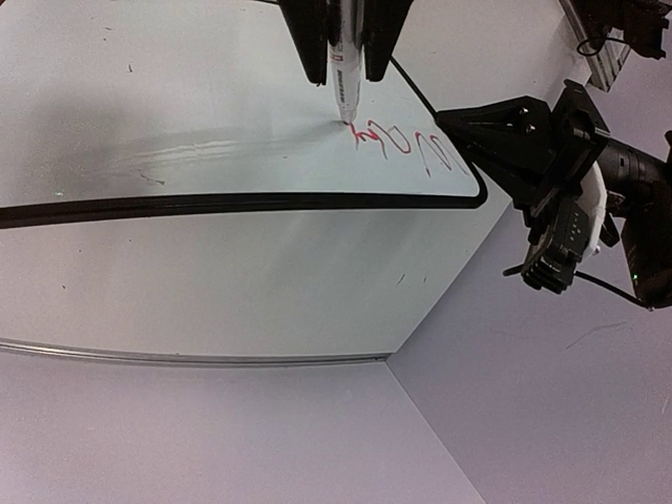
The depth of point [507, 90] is 442 mm.
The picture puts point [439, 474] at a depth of 575 mm.
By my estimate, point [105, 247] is 313 mm from the camera.
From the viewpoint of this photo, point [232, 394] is 506 mm away.
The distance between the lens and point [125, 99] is 121 mm.
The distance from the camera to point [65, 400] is 332 mm.
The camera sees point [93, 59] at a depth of 126 mm.
